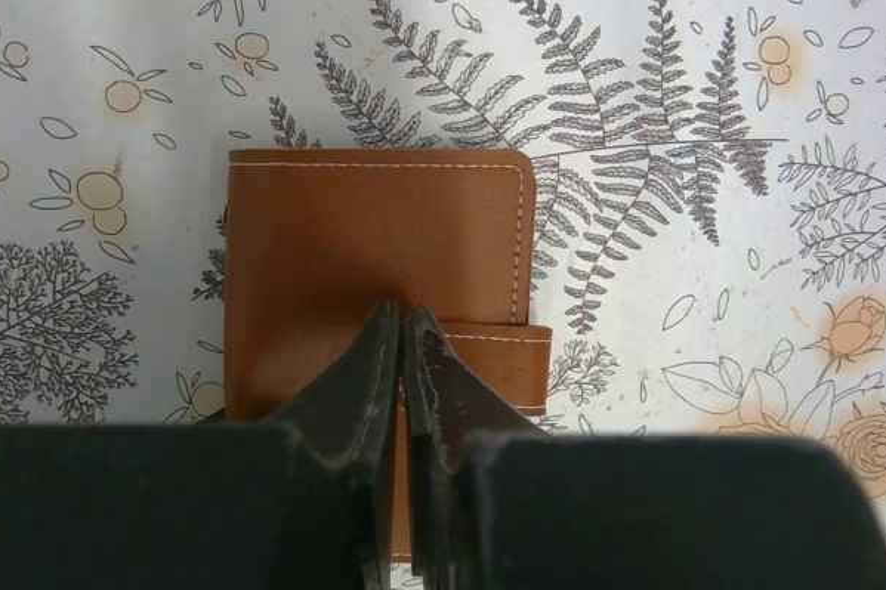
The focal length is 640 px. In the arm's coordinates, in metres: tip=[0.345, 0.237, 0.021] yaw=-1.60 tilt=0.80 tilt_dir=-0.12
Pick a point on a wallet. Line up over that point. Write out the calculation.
Wallet: at (361, 226)
Where the gripper would land: (395, 306)
Offset right in the image ≈ -0.009 m
Offset up in the image ≈ 0.023 m
Image right, in the arm's axes = (cos(yaw), sin(yaw)) = (cos(-1.60), sin(-1.60)) = (-0.029, -1.000)
Image up, in the arm's axes = (-sin(yaw), cos(yaw)) = (1.000, -0.029)
Move = offset right * image right + offset up * image up = -0.009 * (-0.029, -1.000) + 0.023 * (1.000, -0.029) = (0.023, 0.008) m
Goal = tip + move = (0.345, 0.237) + (0.023, 0.008) = (0.368, 0.245) m
Length of the move = sqrt(0.023^2 + 0.008^2) = 0.024 m
Already lined up (within 0.02 m)? 0.024 >= 0.02, so no
